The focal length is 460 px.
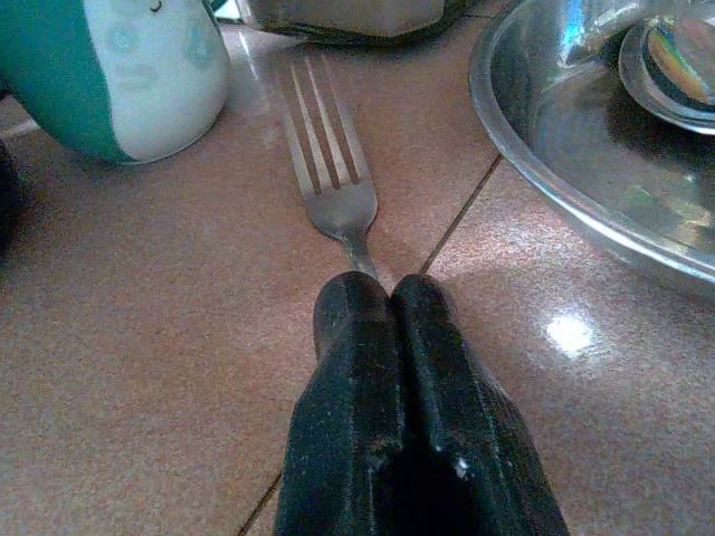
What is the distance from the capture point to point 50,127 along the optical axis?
0.16 metres

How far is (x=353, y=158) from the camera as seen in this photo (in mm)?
149

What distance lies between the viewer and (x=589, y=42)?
0.14m

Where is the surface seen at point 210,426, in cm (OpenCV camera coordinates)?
(-3.5, 3.6, 10.3)

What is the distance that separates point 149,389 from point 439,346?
0.08 metres

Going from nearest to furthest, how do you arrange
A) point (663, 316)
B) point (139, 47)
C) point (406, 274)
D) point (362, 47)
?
point (663, 316), point (406, 274), point (139, 47), point (362, 47)

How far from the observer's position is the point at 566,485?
0.272 feet

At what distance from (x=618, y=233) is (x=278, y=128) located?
0.12m

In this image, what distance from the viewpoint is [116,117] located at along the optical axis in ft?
0.48

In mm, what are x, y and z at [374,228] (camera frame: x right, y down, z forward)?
(4, -11, 129)

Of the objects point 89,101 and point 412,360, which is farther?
point 89,101

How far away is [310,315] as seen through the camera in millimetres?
116

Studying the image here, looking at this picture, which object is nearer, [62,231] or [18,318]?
[18,318]

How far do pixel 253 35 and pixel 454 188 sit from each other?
14.9 centimetres

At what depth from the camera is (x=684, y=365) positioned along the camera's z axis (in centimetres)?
9.0

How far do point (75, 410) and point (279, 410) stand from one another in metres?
0.06

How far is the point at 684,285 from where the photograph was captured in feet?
0.29

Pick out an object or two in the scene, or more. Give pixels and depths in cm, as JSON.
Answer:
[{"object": "steel fork", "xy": [343, 207], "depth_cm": 13.6}]
